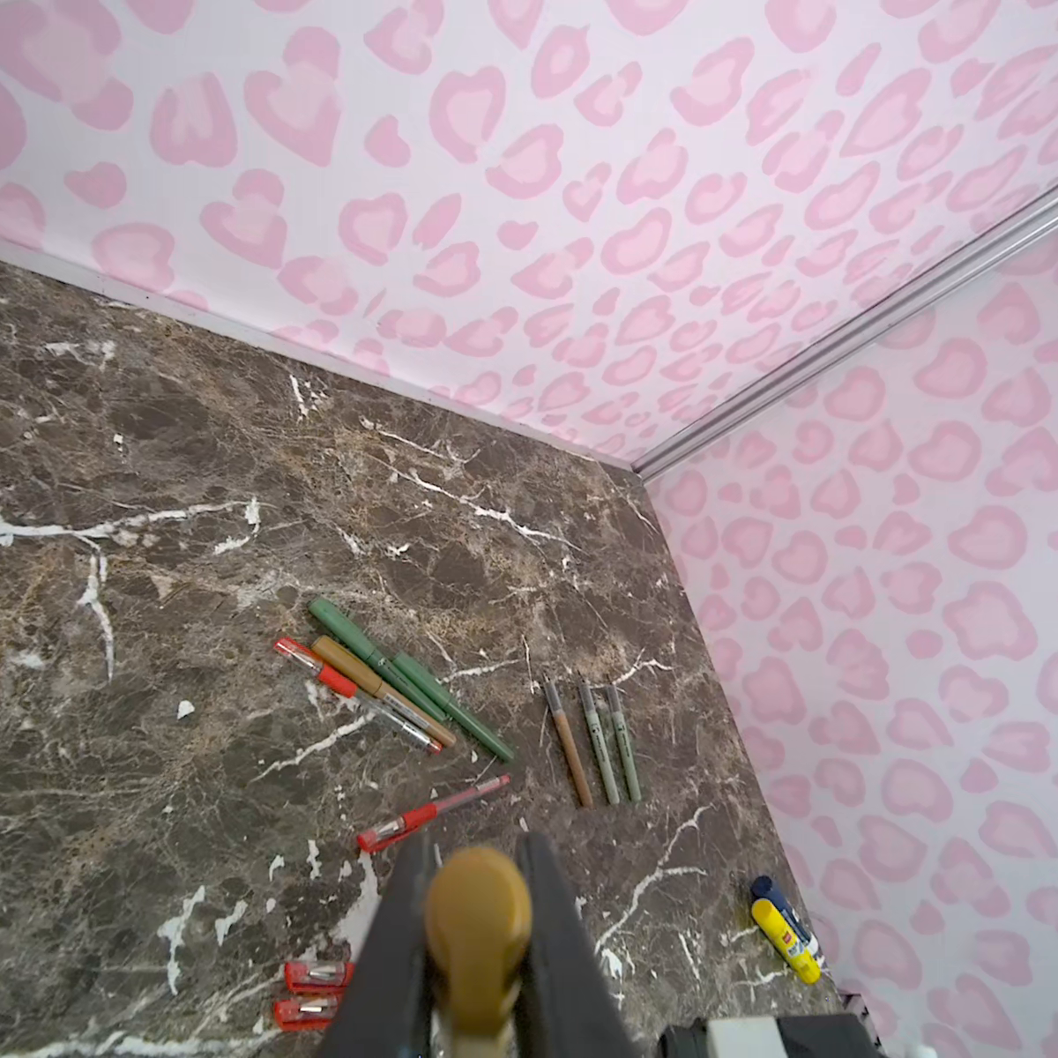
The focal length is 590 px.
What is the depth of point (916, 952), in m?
0.726
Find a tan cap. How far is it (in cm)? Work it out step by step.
Pixel: (477, 917)
Opposite edges: (427, 942), (527, 942)
Apparent size = 527 - 427 = 100 px
Physical size: about 1.2 cm
Distance = focal length * physical size / apparent size = 590 * 1.2 / 100 = 7.1 cm
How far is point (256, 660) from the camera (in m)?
0.396
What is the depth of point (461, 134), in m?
0.448
